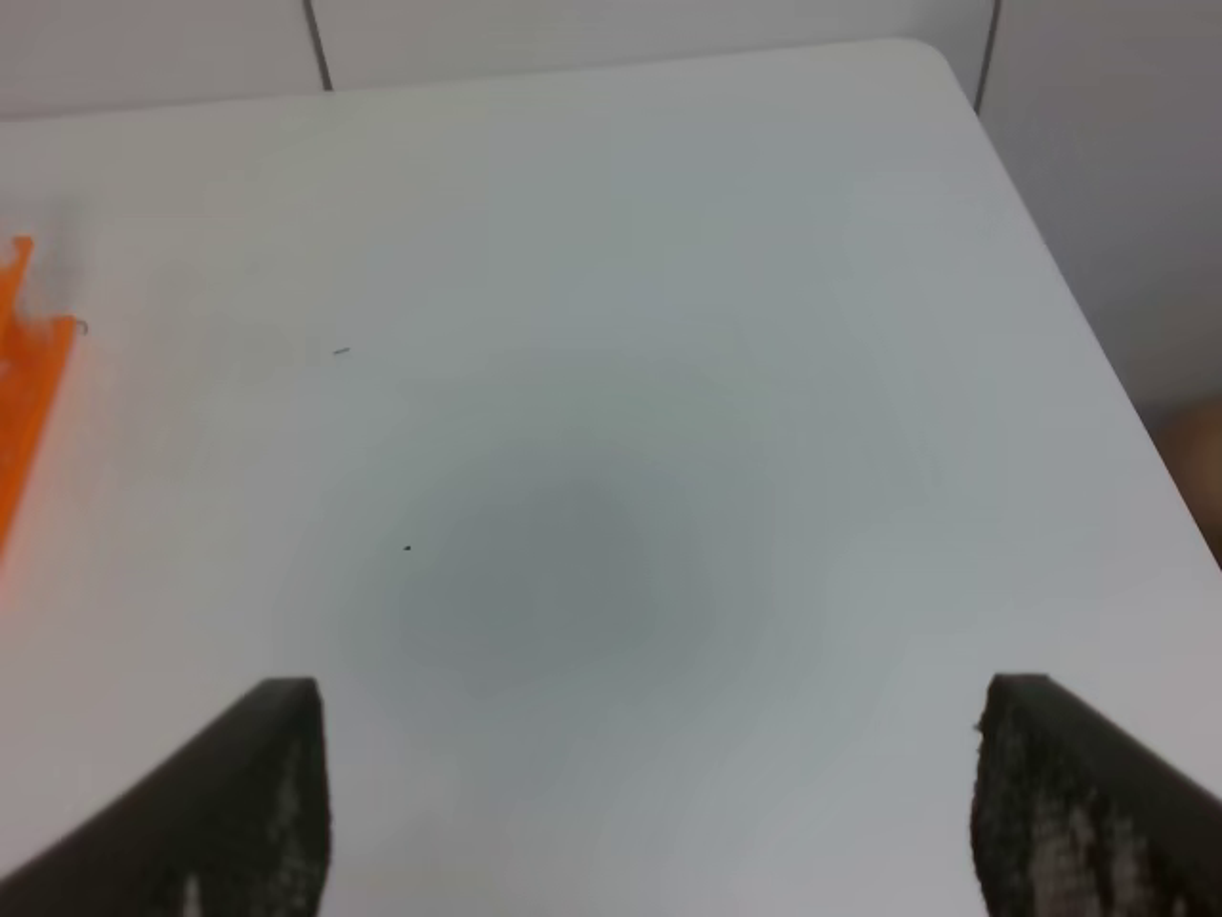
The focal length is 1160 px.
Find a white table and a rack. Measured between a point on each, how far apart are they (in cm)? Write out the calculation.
White table: pixel (575, 383), depth ≈ 52.4 cm
Rack: pixel (25, 383), depth ≈ 51.7 cm
Offset in the image plane ≈ 24.1 cm
Depth offset = 52.4 − 51.7 = 0.7 cm
Distance = √(offset in the image plane² + depth offset²) = √(24.1² + 0.7²) = 24.1 cm
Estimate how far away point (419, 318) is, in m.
0.56
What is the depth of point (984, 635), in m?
0.43
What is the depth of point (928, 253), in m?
0.57
